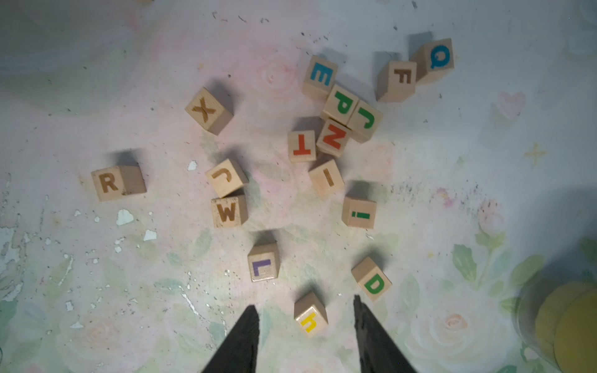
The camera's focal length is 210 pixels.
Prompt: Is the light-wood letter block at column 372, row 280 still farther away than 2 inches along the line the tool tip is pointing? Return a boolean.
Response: true

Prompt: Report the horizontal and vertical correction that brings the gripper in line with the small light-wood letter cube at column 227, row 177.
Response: 3.2 inches left, then 0.0 inches up

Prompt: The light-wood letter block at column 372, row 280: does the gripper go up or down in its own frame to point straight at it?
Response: down

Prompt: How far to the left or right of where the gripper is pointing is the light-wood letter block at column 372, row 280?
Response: 3.1 inches right

